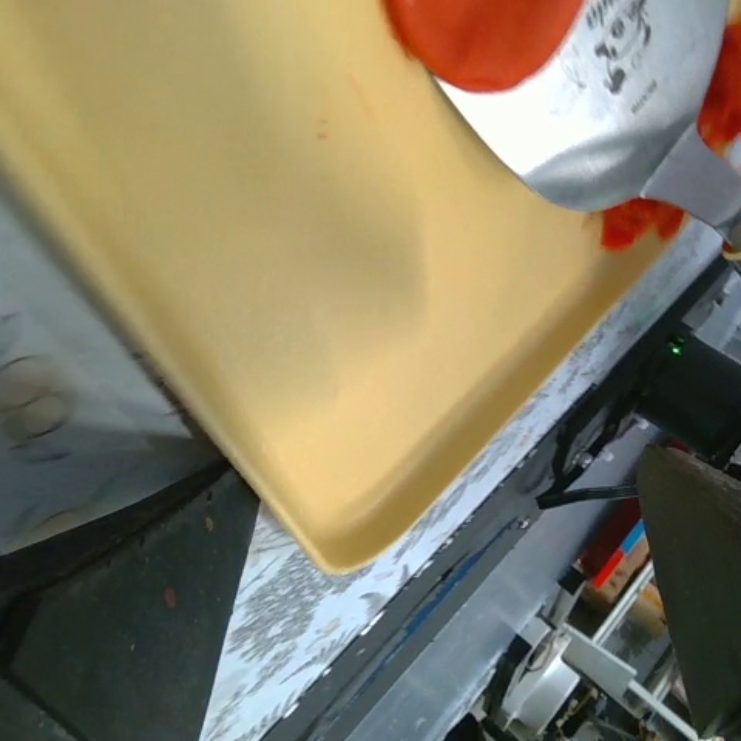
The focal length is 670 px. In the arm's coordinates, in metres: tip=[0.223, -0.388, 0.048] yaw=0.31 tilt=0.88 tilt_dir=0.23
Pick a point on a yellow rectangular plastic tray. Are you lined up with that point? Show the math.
Yellow rectangular plastic tray: at (354, 289)
Where the gripper would land, going straight down: (347, 385)
Gap right in the picture ≈ 0.007 m
Gap up in the picture ≈ 0.028 m
Picture right, in the arm's axes = (cos(yaw), sin(yaw)) = (cos(0.31), sin(0.31)) = (0.952, 0.305)
Picture up, in the arm's axes = (-sin(yaw), cos(yaw)) = (-0.305, 0.952)
Move = gap right × picture right + gap up × picture up = 0.007 × (0.952, 0.305) + 0.028 × (-0.305, 0.952) = (-0.002, 0.029) m
Target = tip + move = (0.223, -0.388) + (-0.002, 0.029) = (0.221, -0.359) m
Length of the move = √((-0.002)² + 0.029²) = 0.029 m
Lined up (within 0.02 m)? 0.029 ≥ 0.02, so no
